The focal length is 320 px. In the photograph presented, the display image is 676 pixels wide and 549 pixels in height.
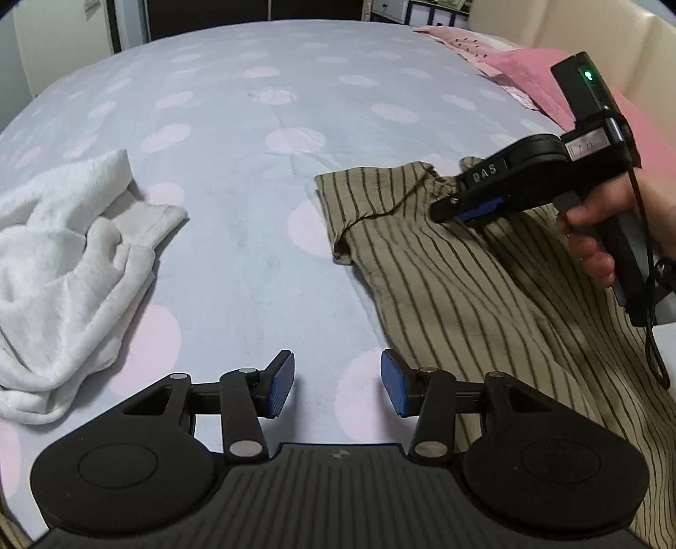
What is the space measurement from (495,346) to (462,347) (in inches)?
0.89

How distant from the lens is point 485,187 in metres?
0.195

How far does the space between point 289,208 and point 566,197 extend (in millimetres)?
226

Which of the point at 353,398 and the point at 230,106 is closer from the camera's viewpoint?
the point at 353,398

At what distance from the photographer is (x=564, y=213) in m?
0.183

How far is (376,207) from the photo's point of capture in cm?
25.1

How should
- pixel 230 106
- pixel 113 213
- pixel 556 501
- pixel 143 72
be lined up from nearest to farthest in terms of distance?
1. pixel 556 501
2. pixel 113 213
3. pixel 230 106
4. pixel 143 72

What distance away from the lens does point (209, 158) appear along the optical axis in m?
0.305

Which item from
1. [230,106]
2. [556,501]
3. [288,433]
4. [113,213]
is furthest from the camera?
[230,106]

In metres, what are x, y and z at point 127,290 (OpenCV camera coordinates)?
(-0.144, 0.006, 0.177)

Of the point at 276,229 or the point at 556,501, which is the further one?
the point at 276,229

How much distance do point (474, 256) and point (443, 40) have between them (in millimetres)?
1079

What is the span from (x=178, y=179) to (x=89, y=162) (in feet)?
0.340

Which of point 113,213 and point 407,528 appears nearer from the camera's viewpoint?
point 407,528

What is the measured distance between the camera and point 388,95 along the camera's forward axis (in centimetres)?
45.3

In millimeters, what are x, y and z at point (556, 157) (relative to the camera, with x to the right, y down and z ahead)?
(133, -77, 151)

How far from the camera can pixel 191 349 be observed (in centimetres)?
18.6

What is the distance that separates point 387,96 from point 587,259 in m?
0.410

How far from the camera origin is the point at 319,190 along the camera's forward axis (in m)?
0.271

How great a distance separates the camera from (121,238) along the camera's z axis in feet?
0.649

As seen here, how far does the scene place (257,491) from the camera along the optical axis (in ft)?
0.158

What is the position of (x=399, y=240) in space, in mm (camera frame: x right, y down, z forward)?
(44, -31, 236)

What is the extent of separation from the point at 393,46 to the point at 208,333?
2.948 feet
